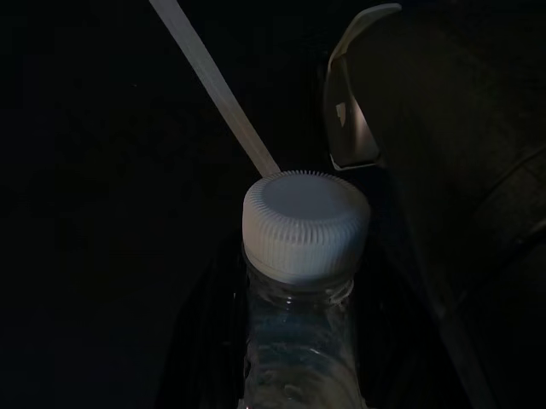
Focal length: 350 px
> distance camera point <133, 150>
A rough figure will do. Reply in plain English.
Around 16 inches.
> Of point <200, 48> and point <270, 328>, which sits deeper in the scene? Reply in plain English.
Point <200, 48> is deeper.
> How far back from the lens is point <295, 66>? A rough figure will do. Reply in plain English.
Somewhere near 16 inches.
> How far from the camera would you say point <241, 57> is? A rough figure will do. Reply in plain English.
I'd estimate 16 inches.
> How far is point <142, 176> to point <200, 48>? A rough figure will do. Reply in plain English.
My estimate is 7 inches.
